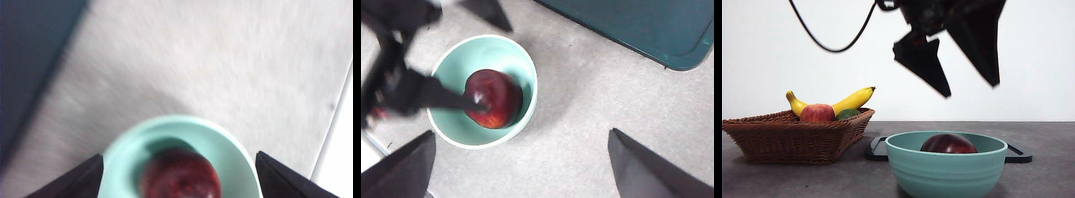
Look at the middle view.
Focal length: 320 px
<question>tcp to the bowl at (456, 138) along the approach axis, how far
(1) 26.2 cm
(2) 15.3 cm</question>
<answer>(2) 15.3 cm</answer>
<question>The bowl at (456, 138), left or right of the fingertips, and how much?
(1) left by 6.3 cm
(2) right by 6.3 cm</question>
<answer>(1) left by 6.3 cm</answer>
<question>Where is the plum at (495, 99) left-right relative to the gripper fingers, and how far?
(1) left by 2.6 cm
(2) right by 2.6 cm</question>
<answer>(1) left by 2.6 cm</answer>
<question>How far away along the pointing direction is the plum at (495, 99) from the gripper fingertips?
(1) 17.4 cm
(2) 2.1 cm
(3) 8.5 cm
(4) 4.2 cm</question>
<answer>(1) 17.4 cm</answer>
